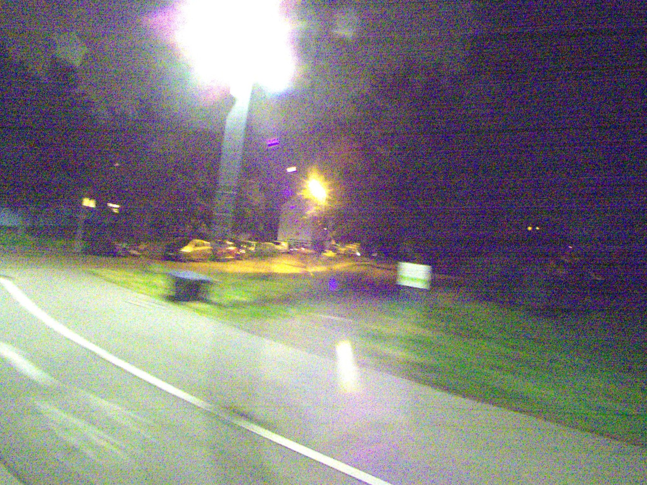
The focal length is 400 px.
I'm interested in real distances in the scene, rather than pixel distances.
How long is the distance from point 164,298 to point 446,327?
22.3 ft

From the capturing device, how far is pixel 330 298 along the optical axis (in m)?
12.3

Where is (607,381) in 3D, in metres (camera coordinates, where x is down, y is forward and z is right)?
(2.33, 7.09, 4.92)

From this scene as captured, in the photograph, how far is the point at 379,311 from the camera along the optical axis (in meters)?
11.5

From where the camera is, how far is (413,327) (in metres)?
9.21

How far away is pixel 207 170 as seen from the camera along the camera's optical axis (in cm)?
3760

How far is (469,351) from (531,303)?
556 centimetres

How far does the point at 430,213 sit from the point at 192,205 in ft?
60.0

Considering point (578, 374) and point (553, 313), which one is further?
point (553, 313)

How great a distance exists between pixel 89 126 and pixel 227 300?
21191mm

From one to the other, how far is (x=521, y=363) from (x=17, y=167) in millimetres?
28273

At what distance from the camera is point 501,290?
13433 millimetres

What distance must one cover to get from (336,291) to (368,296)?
125 centimetres

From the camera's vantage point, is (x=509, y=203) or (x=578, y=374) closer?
(x=578, y=374)

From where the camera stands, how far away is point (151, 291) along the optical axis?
10002 mm

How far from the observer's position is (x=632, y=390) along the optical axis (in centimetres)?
655

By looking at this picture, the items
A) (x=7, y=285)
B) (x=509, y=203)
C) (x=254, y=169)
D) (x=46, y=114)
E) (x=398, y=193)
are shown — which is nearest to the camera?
(x=7, y=285)

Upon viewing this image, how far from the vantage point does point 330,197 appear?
152 ft

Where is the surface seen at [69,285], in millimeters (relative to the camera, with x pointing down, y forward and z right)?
(993, 9330, -6137)

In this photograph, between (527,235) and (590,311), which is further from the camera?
(527,235)

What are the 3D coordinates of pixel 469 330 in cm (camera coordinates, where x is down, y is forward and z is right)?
(210, 994, 357)

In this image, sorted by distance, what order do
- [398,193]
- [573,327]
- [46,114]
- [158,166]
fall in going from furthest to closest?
1. [398,193]
2. [158,166]
3. [46,114]
4. [573,327]

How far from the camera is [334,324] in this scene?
8893 mm
